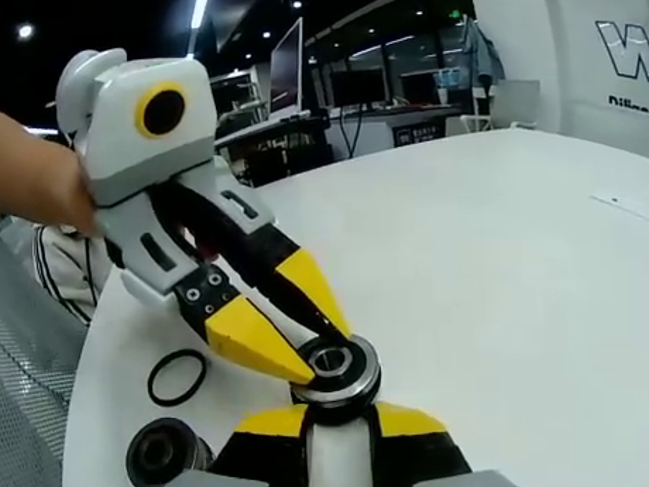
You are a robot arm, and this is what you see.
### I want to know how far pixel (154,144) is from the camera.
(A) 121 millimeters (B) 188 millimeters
A

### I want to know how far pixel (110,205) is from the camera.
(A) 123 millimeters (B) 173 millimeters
A

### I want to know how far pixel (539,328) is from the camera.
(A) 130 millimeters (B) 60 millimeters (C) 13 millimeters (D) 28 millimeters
A

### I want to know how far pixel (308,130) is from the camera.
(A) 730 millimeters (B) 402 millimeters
A

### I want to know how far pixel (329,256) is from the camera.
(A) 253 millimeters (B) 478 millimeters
A

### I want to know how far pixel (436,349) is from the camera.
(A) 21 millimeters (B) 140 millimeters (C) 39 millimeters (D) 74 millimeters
B

